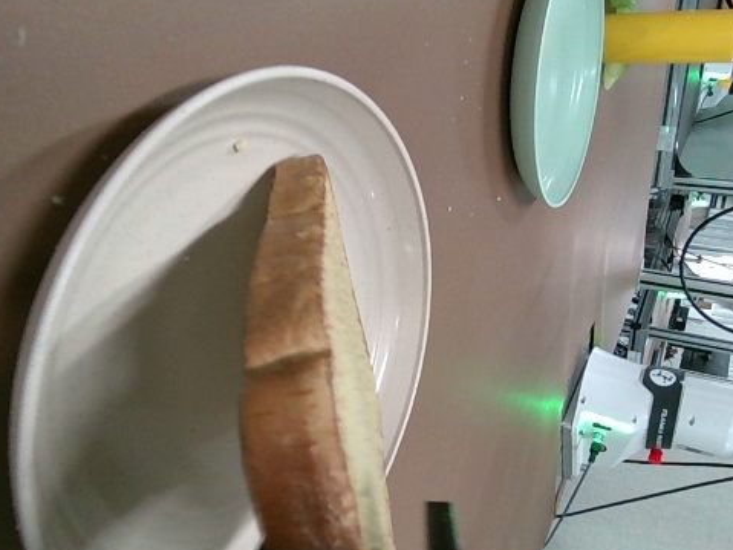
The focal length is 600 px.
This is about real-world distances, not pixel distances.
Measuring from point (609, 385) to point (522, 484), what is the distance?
274mm

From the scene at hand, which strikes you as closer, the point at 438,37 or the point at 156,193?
the point at 156,193

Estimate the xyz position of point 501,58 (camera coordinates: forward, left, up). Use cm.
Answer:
(40.6, -9.2, 14.6)

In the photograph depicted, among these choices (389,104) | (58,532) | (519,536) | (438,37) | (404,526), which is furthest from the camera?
(519,536)

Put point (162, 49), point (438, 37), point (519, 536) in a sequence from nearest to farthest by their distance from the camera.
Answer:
point (162, 49) < point (438, 37) < point (519, 536)

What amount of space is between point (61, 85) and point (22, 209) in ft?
0.106

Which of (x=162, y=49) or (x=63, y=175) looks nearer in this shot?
(x=63, y=175)

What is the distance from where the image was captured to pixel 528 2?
1.346 feet

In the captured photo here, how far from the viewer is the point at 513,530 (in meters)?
0.689

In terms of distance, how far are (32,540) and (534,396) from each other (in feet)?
1.982

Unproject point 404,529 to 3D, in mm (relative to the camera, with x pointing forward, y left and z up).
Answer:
(386, -26, -170)

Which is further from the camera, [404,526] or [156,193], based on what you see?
[404,526]

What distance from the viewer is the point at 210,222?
192 mm

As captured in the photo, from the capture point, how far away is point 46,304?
136 millimetres

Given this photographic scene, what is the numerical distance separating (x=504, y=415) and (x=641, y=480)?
0.675 meters

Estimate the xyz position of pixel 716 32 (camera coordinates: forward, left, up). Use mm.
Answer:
(566, -341, 235)

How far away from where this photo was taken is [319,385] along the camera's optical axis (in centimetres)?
11.3

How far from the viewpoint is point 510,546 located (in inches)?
27.03

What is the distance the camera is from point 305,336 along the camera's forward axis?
121mm

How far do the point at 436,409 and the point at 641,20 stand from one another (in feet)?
1.537

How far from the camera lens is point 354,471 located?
0.128 meters

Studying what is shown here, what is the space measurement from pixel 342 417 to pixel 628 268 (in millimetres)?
1297

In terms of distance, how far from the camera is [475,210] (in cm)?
40.8
